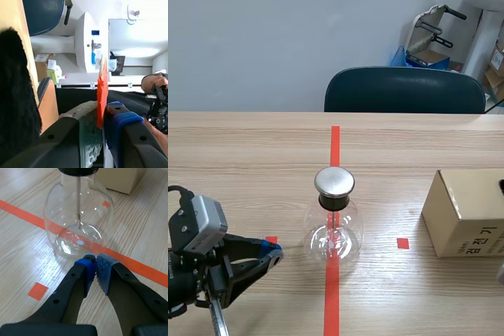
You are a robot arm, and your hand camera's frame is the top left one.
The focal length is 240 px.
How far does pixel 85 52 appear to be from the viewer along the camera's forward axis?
7.524ft

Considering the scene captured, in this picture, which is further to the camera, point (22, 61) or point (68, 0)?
point (68, 0)

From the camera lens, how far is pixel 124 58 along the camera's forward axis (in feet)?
9.798

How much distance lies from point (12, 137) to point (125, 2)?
257.4 cm

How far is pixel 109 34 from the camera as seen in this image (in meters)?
2.652

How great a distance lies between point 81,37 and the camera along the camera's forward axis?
226.8cm

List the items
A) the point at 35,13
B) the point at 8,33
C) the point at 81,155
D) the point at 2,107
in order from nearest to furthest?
the point at 81,155 → the point at 2,107 → the point at 8,33 → the point at 35,13

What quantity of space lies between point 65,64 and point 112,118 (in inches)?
96.12

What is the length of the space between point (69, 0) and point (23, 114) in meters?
2.287

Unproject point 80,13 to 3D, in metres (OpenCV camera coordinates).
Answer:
(-0.028, -0.743, 2.591)

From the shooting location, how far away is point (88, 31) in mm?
2366

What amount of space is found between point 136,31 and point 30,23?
91.58 inches

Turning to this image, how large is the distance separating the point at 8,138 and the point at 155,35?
279.3 centimetres

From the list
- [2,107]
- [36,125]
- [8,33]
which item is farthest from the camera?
[36,125]

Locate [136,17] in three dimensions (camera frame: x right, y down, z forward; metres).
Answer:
(0.554, -0.707, 2.501)

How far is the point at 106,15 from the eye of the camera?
2.553 metres

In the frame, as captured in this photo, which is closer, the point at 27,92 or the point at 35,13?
the point at 27,92

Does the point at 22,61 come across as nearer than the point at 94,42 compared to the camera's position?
Yes

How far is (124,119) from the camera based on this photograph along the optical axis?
9.8 centimetres

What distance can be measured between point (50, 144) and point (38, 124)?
0.125m

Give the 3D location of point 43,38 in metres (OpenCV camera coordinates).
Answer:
(-0.378, -0.437, 2.426)

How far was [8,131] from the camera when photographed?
0.148 m

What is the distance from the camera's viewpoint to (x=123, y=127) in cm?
9.5
